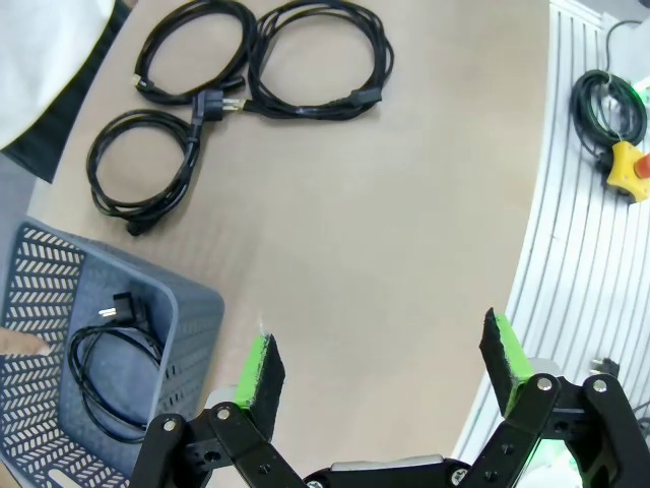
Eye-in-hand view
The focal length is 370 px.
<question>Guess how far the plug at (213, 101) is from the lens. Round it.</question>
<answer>0.36 metres.</answer>
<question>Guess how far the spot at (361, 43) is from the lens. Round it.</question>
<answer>0.39 metres.</answer>
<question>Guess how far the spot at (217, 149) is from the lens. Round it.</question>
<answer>0.39 metres.</answer>
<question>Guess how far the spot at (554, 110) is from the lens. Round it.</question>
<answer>0.49 metres.</answer>
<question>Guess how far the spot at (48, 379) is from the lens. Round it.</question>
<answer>0.36 metres.</answer>
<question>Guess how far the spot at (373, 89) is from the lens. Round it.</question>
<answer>0.35 metres.</answer>
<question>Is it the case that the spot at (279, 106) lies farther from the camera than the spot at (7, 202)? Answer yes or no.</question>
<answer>No.</answer>
